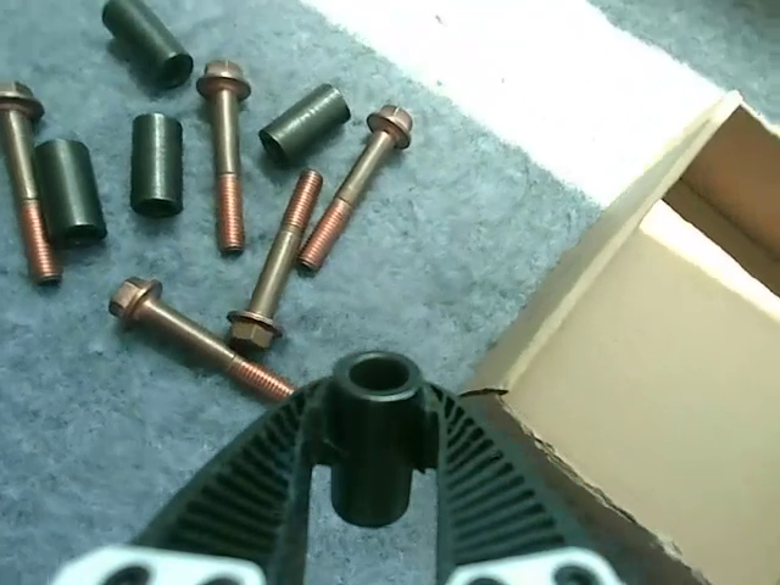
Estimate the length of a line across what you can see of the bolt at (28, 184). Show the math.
Physical size ≈ 7.5 cm
Endpoints: (17, 82), (40, 283)
Size in the image = √((40 - 17)² + (283 - 82)²) = 202 px
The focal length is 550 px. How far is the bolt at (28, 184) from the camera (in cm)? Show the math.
Depth = focal length · physical size / size in the image = 550 · 7.5 / 202 = 20.4 cm
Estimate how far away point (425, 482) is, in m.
0.203
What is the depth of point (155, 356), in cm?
19.7
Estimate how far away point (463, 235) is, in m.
0.230
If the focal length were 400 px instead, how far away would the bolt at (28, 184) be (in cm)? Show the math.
Depth = focal length · physical size / size in the image = 400 · 7.5 / 202 = 14.9 cm
